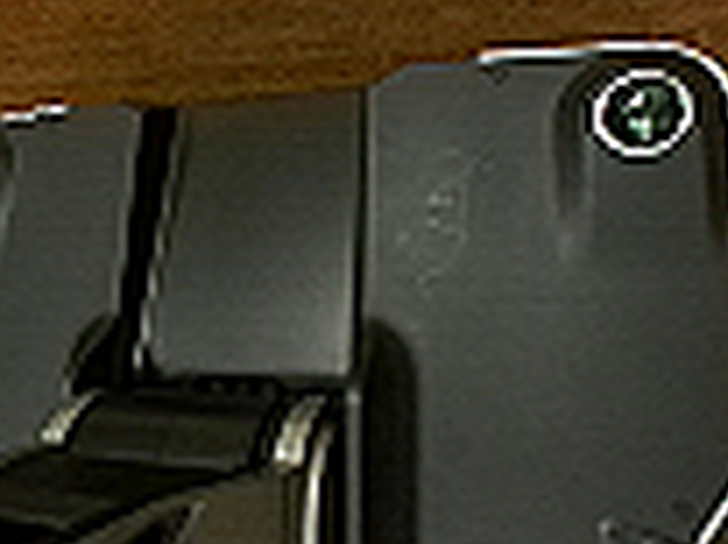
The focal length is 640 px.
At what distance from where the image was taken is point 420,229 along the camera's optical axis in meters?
0.434

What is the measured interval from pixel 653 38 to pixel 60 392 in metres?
0.595

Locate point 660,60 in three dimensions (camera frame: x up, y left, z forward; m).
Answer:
(0.134, -0.185, 0.419)

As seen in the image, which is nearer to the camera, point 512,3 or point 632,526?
point 632,526

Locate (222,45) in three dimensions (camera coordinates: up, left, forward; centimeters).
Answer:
(27.2, 17.0, 75.0)

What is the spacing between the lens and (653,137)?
40.9 cm

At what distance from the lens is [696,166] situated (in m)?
0.406

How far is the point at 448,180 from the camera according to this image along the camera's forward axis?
43.7 centimetres

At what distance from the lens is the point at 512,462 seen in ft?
1.311

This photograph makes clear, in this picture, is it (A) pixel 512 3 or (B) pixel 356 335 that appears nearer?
(B) pixel 356 335

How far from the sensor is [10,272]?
0.510m

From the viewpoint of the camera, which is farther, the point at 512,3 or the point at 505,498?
the point at 512,3

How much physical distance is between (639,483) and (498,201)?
0.187 m

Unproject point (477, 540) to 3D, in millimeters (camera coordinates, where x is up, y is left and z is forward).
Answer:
(-161, -66, 394)

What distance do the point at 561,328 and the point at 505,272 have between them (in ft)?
0.158

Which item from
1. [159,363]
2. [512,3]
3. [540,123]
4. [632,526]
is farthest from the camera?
[512,3]

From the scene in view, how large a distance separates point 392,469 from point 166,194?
29.3 cm

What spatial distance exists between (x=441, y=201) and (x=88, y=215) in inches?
11.16

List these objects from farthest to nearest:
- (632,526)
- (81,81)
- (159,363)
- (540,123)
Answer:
(81,81) > (159,363) > (540,123) > (632,526)

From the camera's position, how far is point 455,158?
43.9 centimetres

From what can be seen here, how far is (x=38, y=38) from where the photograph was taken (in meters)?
0.822

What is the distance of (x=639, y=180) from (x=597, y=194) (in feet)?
0.083

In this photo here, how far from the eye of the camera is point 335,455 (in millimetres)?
368
